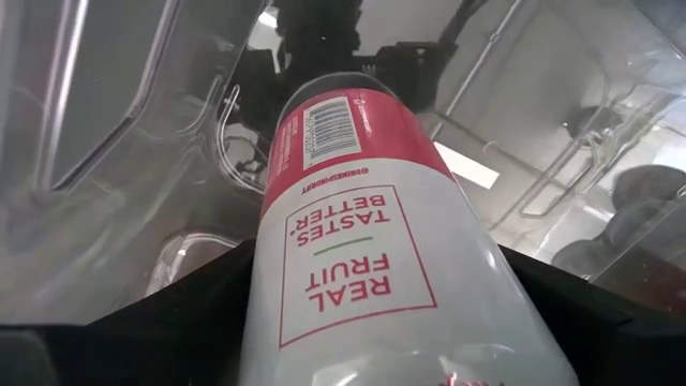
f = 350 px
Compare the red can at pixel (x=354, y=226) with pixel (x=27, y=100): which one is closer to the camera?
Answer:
red can at pixel (x=354, y=226)
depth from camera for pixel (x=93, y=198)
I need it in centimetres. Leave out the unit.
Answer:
14.7
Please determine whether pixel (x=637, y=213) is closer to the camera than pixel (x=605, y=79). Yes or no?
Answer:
no
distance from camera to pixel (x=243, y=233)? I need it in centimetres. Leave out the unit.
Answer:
16.3
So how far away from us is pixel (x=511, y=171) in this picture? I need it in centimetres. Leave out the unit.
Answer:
15.7
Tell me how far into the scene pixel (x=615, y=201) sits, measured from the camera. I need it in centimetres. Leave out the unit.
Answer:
17.1
